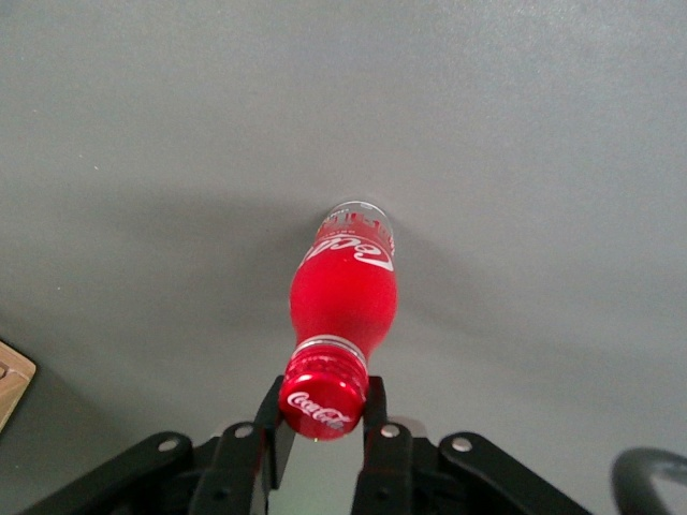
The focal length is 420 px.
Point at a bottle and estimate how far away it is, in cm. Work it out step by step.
Location: (345, 279)
Endpoints: (291, 315), (390, 326)
Size in the image = √((390 − 291)² + (326 − 315)²) = 100 px
Actual size ≈ 4.0 cm
Depth = focal length × actual size ÷ size in the image = 420 × 4.0 ÷ 100 = 16.8 cm
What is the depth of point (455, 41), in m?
0.25
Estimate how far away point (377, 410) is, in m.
0.12
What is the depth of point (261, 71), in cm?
26.7
